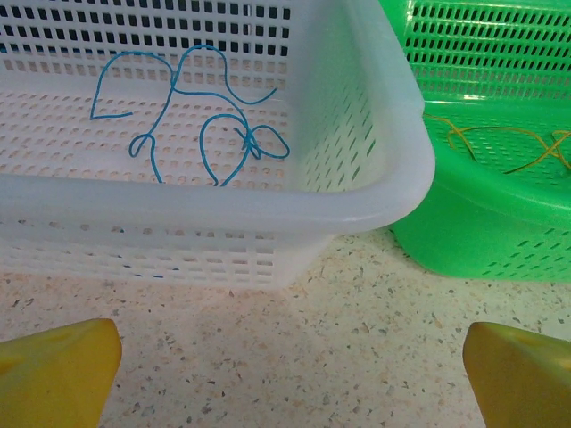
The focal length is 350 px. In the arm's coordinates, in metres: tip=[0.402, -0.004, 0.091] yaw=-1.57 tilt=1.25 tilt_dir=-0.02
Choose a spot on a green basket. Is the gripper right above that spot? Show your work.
Green basket: at (491, 64)
Spot straight below the gripper: (276, 420)
Offset right in the picture ≈ 0.185 m
Offset up in the picture ≈ 0.281 m
Picture right, in the arm's axes = (cos(yaw), sin(yaw)) = (cos(-1.57), sin(-1.57)) = (0.001, -1.000)
Picture up, in the arm's axes = (-sin(yaw), cos(yaw)) = (1.000, 0.001)
Move = offset right × picture right + offset up × picture up = 0.185 × (0.001, -1.000) + 0.281 × (1.000, 0.001) = (0.281, -0.185) m
New position = tip + move = (0.402, -0.004) + (0.281, -0.185) = (0.683, -0.189) m
Length of the move = √(0.281² + (-0.185)²) = 0.336 m
Lined up (within 0.02 m)? 0.336 ≥ 0.02, so no
